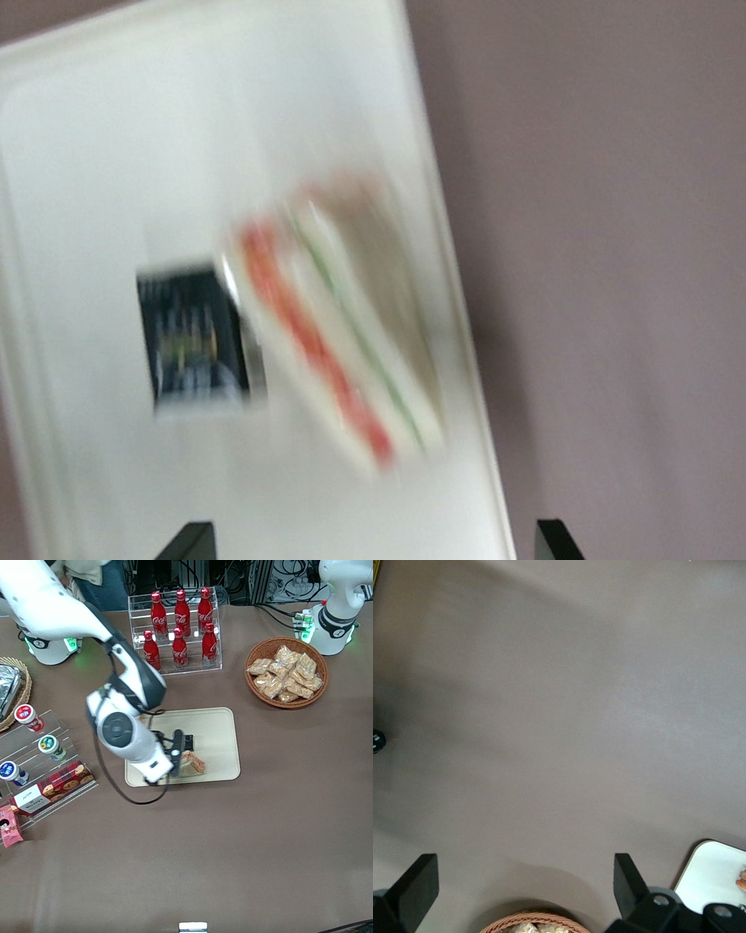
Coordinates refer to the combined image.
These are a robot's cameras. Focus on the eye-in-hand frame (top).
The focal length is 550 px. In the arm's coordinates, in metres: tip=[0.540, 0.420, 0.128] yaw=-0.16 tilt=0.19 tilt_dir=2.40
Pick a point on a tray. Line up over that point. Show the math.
Tray: pixel (84, 467)
Going straight down, the gripper lands at: (424, 456)
Error right in the image ≈ -0.208 m
Error up in the image ≈ -0.021 m
Image right, in the arm's axes = (cos(yaw), sin(yaw)) = (cos(-0.16), sin(-0.16)) = (0.987, -0.159)
Image up, in the arm's axes = (-sin(yaw), cos(yaw)) = (0.159, 0.987)
Move = error right × image right + error up × image up = -0.208 × (0.987, -0.159) + (-0.021) × (0.159, 0.987) = (-0.209, 0.012) m
Goal = tip + move = (0.540, 0.420) + (-0.209, 0.012) = (0.331, 0.432) m
Length of the move = √((-0.209)² + 0.012²) = 0.209 m
Already lined up (within 0.02 m)? 0.209 ≥ 0.02, so no
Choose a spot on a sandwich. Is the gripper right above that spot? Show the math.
Sandwich: pixel (337, 341)
Going straight down, the gripper lands at: (424, 456)
Error right in the image ≈ -0.030 m
Error up in the image ≈ 0.052 m
Image right, in the arm's axes = (cos(yaw), sin(yaw)) = (cos(-0.16), sin(-0.16)) = (0.987, -0.159)
Image up, in the arm's axes = (-sin(yaw), cos(yaw)) = (0.159, 0.987)
Move = error right × image right + error up × image up = -0.030 × (0.987, -0.159) + 0.052 × (0.159, 0.987) = (-0.021, 0.056) m
Goal = tip + move = (0.540, 0.420) + (-0.021, 0.056) = (0.519, 0.476) m
Length of the move = √((-0.021)² + 0.056²) = 0.060 m
Lined up (within 0.02 m)? 0.060 ≥ 0.02, so no
